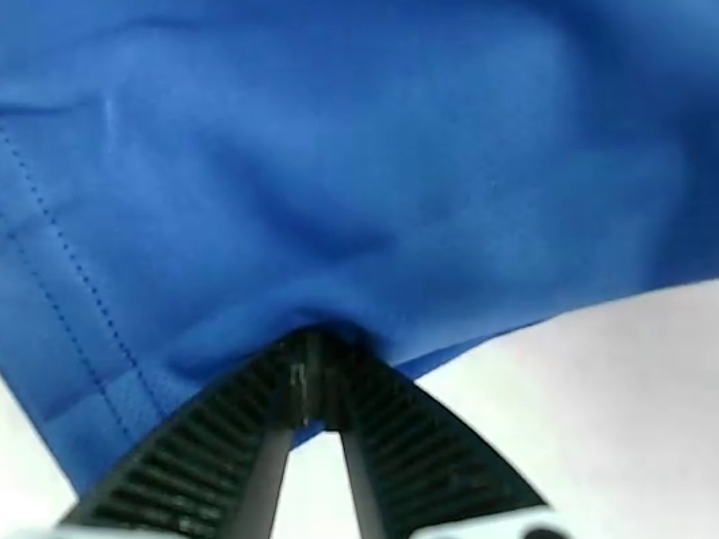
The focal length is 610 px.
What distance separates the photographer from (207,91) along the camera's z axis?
118 millimetres

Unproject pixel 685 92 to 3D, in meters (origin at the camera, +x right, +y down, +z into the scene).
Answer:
(0.058, -0.032, 0.110)

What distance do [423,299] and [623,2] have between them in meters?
0.064

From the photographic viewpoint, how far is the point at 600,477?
13.9 centimetres

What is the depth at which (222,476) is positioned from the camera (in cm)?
8.9

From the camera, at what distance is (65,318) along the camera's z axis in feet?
0.435

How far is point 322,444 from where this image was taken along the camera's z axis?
0.462 ft

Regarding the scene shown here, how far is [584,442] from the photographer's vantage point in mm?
137

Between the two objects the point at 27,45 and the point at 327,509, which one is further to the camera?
the point at 327,509

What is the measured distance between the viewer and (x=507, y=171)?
0.387ft

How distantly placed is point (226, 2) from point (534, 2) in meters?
0.056

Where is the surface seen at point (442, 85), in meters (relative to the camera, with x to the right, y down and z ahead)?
(0.015, -0.034, 0.115)

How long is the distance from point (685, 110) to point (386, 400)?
75 millimetres

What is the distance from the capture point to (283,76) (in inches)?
4.58

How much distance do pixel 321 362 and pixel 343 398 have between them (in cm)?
1.1
